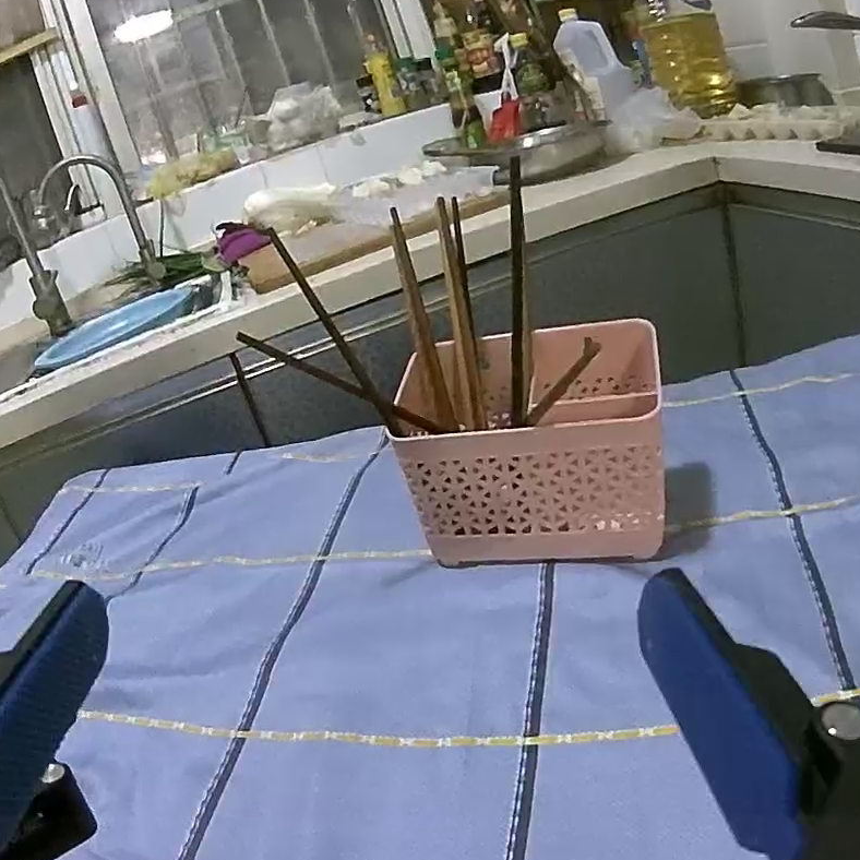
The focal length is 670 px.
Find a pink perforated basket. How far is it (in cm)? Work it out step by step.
Location: (569, 489)
Edges: (394, 450), (660, 438)
Apparent size = √((660 − 394)² + (450 − 438)²) = 266 px
Physical size ≈ 15.6 cm
Depth = focal length × physical size / apparent size = 670 × 15.6 / 266 = 39.3 cm
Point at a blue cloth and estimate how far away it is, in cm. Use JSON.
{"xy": [405, 809], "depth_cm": 28.5}
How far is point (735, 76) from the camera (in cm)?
106.7
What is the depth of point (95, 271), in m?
1.226
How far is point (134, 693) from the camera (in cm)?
40.0
